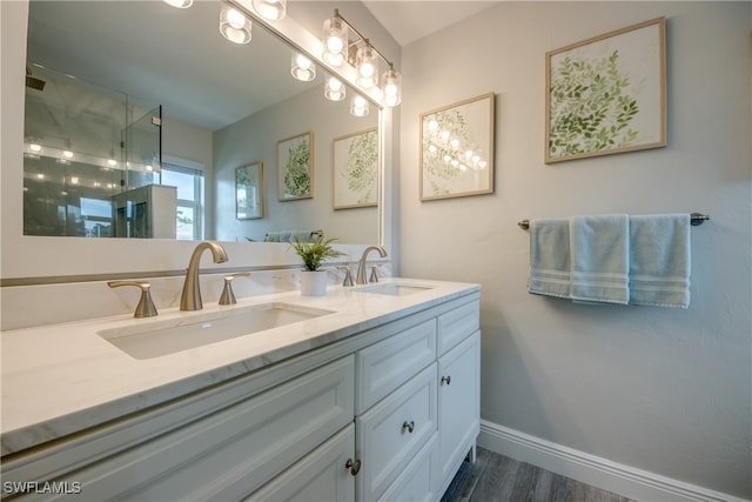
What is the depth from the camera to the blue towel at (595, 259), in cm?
117.7
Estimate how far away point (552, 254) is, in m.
1.302
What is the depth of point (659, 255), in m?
1.091
